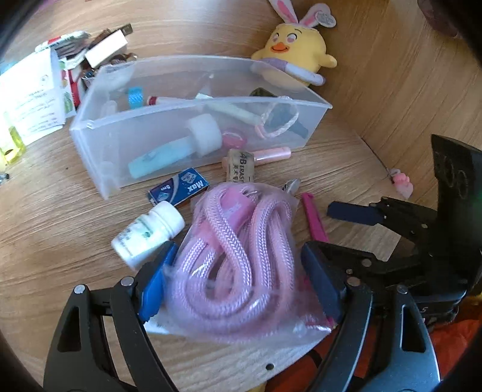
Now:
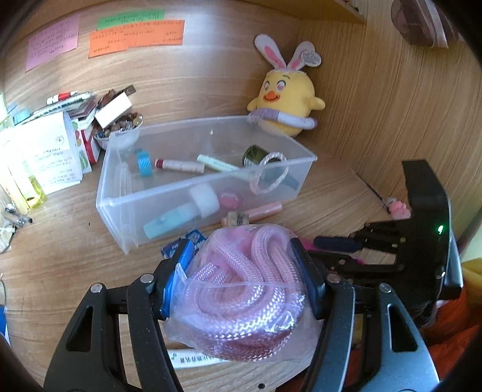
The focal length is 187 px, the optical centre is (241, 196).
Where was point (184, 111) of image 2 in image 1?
[183, 55]
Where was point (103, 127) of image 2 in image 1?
[93, 66]
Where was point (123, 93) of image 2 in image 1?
[119, 32]
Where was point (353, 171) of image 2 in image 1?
[358, 135]
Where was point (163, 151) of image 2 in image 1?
[157, 88]
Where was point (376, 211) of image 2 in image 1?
[381, 178]
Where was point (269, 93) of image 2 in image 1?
[277, 44]
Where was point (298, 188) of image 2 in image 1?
[306, 137]
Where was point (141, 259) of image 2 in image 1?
[123, 205]
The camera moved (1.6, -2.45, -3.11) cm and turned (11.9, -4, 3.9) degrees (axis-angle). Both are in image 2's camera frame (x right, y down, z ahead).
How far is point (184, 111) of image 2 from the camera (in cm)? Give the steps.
Same point in image 1: (183, 55)
Lens distortion: too large to triangulate
Depth by eye ≈ 40.0 cm
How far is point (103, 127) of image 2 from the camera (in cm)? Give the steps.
Same point in image 1: (93, 66)
Lens distortion: too large to triangulate
Depth by eye ≈ 25.3 cm
